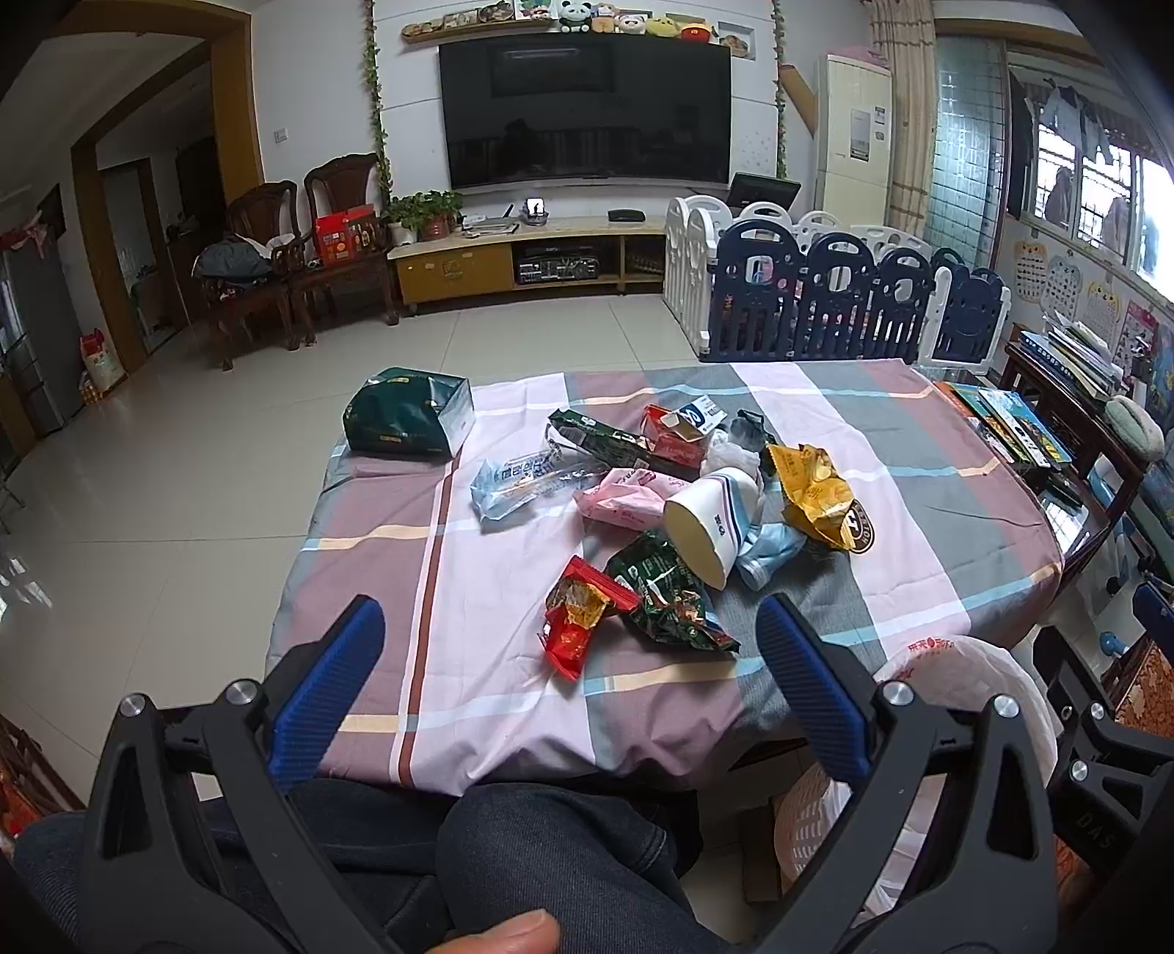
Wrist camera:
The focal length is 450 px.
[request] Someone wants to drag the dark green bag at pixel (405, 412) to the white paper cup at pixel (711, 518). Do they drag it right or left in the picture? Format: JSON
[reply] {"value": "right"}
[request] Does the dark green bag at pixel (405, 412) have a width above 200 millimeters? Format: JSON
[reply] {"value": false}
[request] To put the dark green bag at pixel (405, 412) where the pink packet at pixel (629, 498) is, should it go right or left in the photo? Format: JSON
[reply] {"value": "right"}
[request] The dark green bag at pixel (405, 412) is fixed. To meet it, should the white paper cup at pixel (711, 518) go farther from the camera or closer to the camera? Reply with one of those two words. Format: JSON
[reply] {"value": "farther"}
